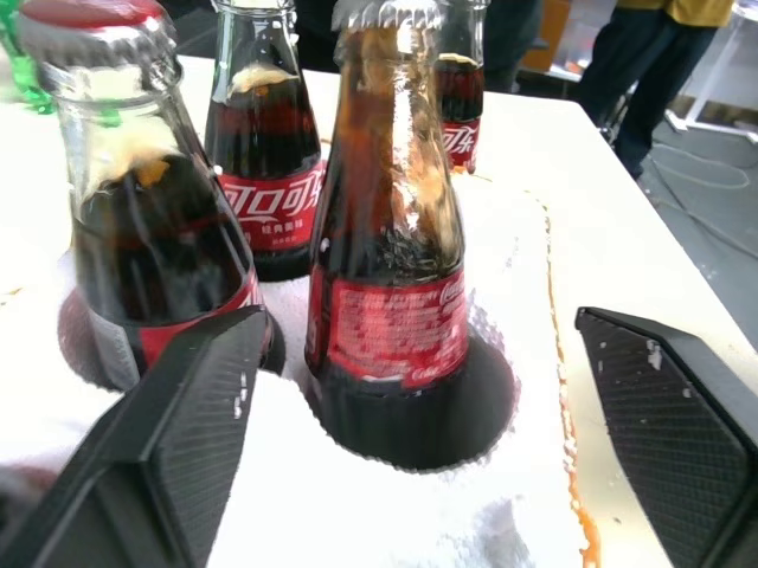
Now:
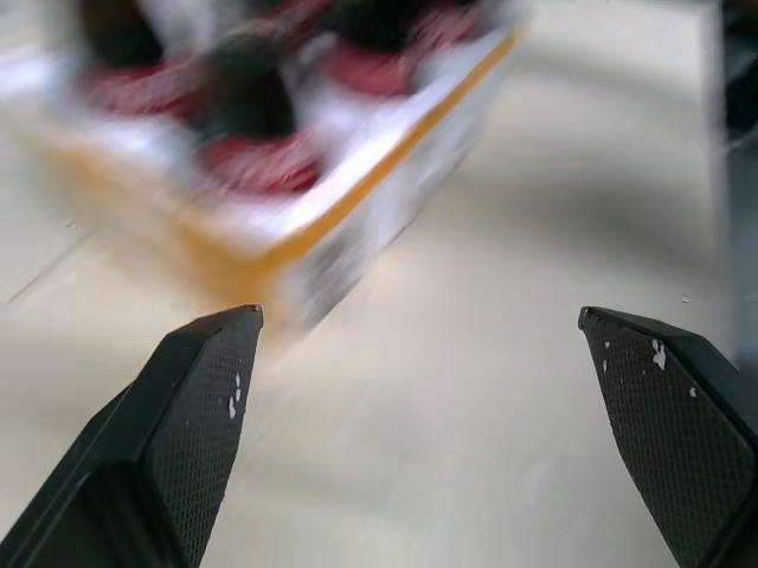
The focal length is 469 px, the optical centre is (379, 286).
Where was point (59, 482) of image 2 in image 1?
on the gripper
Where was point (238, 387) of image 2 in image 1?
on the gripper
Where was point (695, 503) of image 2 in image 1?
on the gripper
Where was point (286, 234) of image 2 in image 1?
out of view
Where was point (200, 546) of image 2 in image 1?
on the gripper
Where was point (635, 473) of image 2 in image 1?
on the gripper
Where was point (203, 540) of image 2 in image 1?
on the gripper
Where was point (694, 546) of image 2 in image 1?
on the gripper
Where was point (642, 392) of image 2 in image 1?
on the gripper
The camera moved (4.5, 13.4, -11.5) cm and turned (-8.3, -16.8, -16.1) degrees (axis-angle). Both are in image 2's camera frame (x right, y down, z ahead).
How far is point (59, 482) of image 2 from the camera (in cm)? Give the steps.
In image 1: it moves with the camera, so can't triangulate
Depth ≈ 5.5 cm
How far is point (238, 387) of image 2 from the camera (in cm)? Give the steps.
In image 1: it moves with the camera, so can't triangulate
Depth ≈ 8.6 cm
